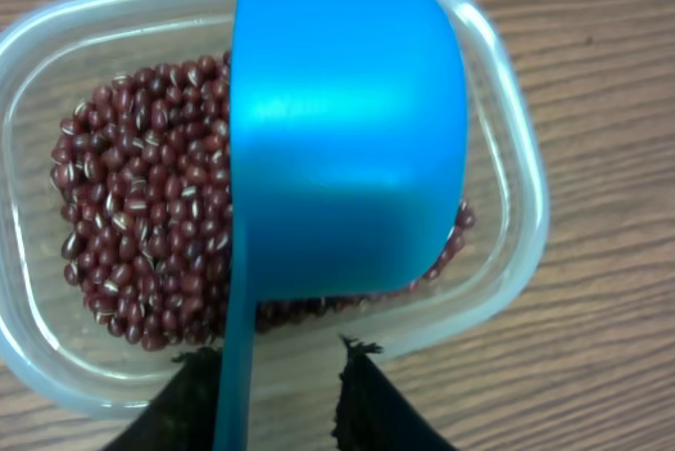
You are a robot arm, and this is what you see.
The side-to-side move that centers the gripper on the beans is 47 millimeters left.
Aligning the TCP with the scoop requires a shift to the right.
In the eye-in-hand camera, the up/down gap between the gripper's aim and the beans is 16 millimeters up.
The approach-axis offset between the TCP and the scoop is 6 millimeters.
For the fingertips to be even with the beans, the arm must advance 45 millimeters.
